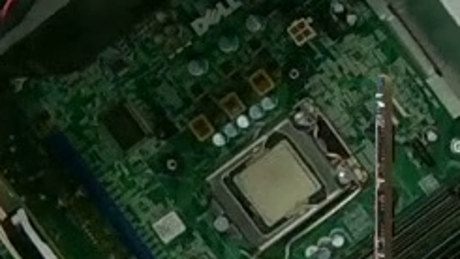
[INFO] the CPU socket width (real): 66 millimetres.
